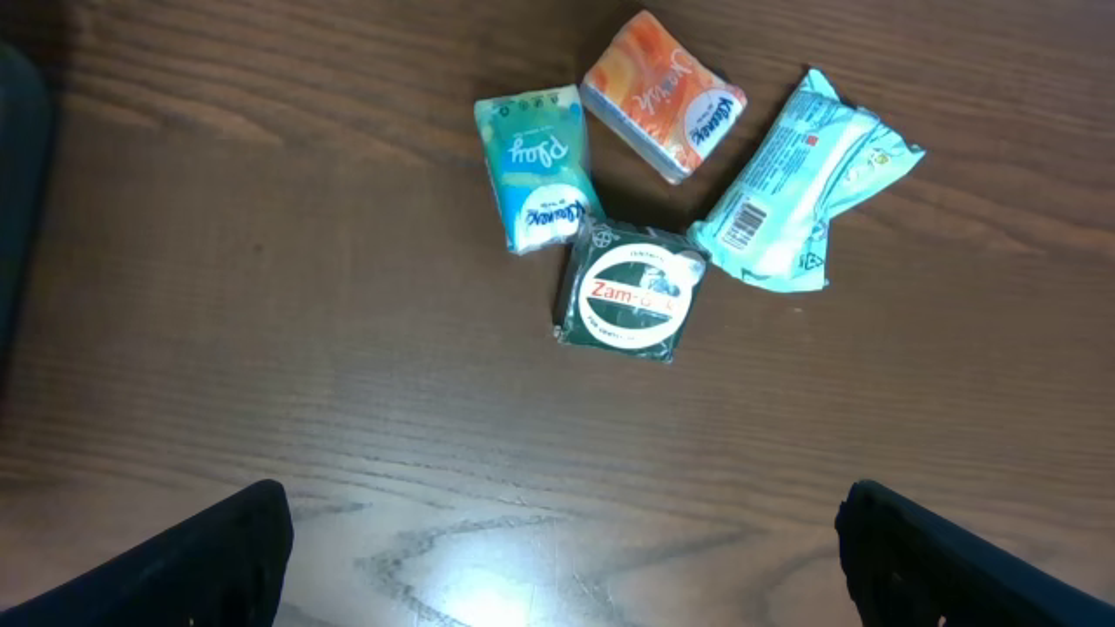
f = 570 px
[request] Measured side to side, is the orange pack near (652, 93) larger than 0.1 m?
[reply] No.
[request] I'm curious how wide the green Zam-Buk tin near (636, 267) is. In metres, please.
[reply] Approximately 0.065 m.
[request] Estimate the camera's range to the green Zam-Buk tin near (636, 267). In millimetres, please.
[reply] Approximately 275 mm.
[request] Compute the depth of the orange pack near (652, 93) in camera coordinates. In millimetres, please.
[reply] Approximately 284 mm.
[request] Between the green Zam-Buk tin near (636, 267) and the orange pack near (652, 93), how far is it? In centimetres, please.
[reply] Approximately 9.0 cm.
